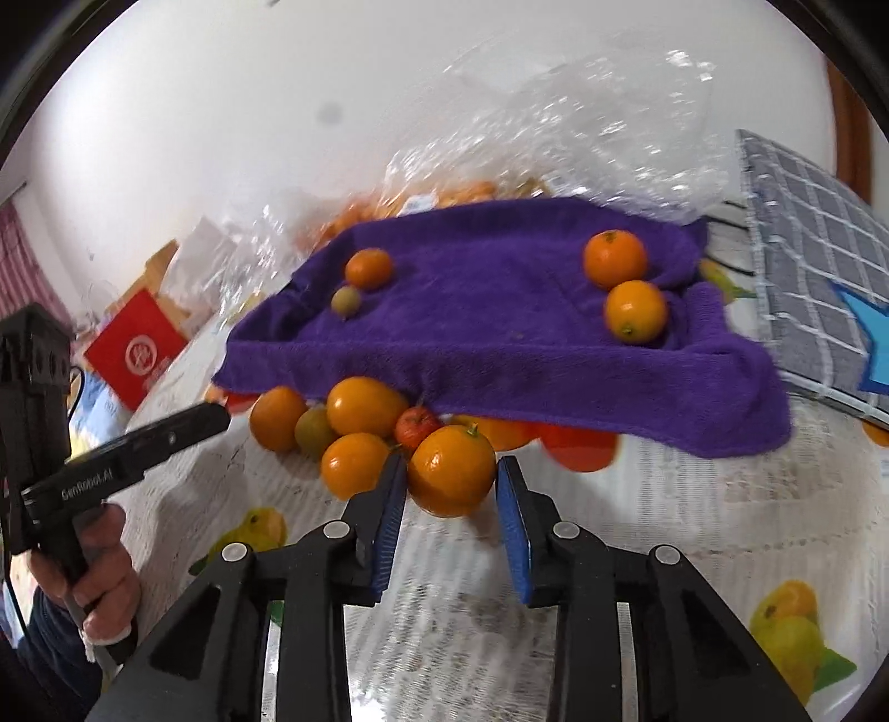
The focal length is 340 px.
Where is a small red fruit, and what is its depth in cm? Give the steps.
Pixel: (418, 425)
Edges: (396, 443), (430, 411)
Size in the image = sqrt((430 - 396)**2 + (443 - 411)**2) = 47 px
Real size ~ 2.1 cm
Distance = focal length * real size / size in the image = 340 * 2.1 / 47 = 15.2 cm
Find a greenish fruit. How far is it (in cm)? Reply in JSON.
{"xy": [314, 431], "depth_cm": 16.6}
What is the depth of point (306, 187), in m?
0.518
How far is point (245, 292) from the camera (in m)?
0.376
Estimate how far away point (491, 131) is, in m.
0.335
